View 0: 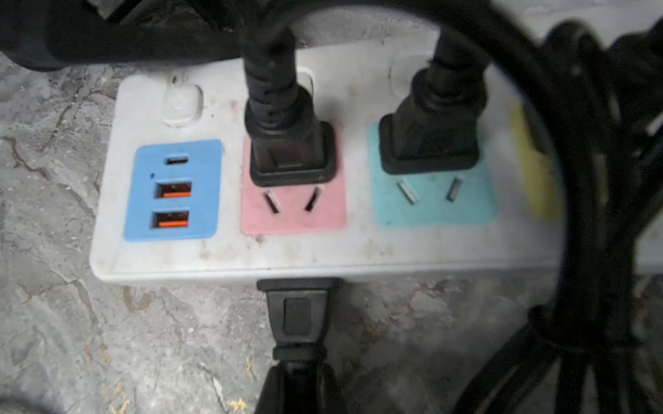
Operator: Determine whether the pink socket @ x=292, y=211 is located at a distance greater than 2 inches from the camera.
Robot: yes
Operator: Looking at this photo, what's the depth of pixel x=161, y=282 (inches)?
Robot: 3.8 inches
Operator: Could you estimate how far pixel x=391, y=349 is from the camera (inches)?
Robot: 4.3 inches
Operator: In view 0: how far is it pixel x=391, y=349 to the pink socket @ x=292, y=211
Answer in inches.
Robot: 2.3 inches
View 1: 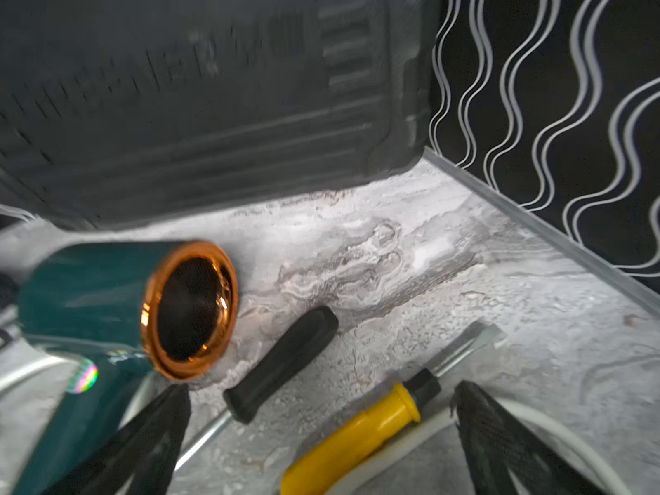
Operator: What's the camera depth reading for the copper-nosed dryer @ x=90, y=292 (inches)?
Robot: 5.6 inches
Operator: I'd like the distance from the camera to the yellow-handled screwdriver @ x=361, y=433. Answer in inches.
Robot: 5.2 inches
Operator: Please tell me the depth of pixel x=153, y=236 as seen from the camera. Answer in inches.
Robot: 10.6 inches
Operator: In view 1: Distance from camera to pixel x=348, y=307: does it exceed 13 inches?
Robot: no
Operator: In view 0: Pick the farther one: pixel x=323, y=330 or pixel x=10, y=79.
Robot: pixel x=10, y=79
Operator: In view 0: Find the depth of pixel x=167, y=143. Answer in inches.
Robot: 4.2 inches
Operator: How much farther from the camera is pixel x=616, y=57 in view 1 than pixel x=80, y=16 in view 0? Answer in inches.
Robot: 2.3 inches
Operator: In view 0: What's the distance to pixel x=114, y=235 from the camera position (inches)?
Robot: 3.8 inches
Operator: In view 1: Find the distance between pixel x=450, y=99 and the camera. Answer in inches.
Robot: 9.6 inches
